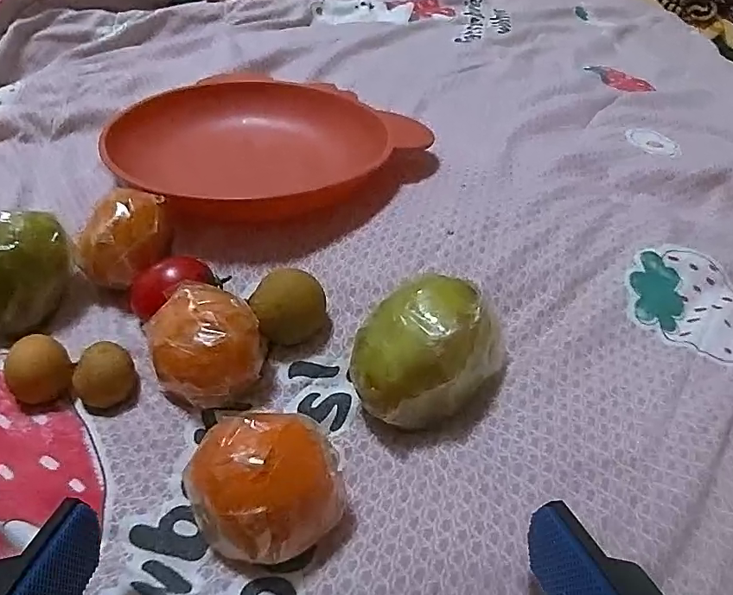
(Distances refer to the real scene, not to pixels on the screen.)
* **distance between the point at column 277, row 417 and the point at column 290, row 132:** 200 millimeters
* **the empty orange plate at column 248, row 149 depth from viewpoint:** 270 millimeters
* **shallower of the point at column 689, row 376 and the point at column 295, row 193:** The point at column 689, row 376
